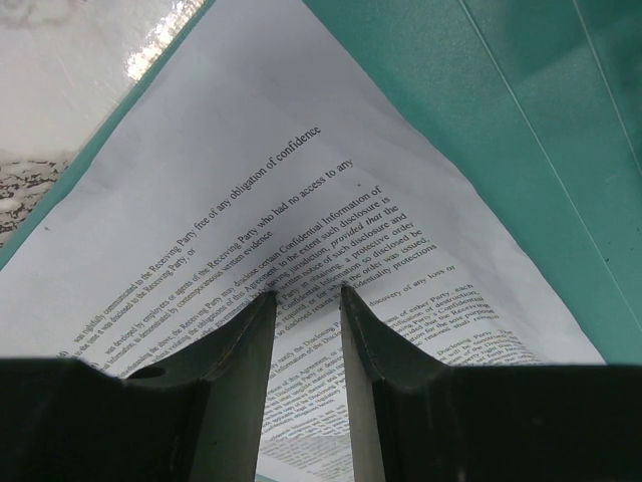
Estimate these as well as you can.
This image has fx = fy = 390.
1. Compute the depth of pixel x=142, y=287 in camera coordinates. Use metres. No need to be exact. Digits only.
0.14
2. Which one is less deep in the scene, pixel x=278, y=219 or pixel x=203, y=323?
pixel x=278, y=219
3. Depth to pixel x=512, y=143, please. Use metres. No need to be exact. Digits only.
0.11
